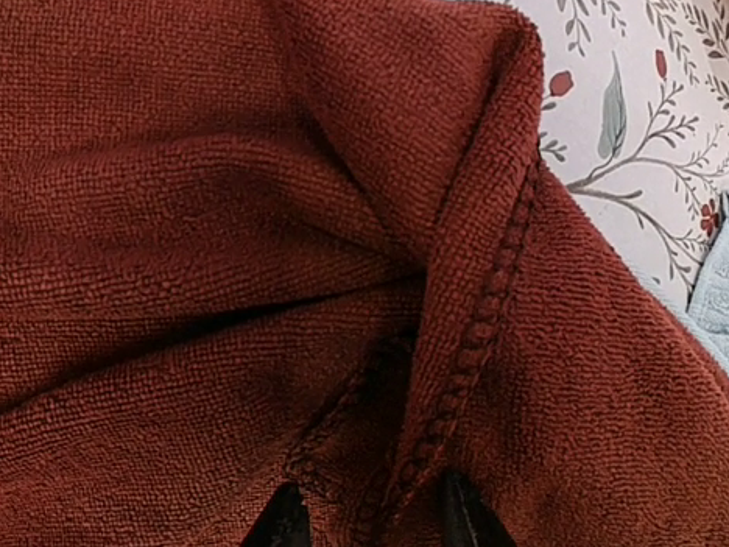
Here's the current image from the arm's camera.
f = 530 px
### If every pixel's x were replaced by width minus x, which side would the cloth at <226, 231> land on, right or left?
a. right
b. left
a

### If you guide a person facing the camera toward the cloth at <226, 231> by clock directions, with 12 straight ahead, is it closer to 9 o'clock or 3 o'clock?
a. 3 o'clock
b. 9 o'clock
a

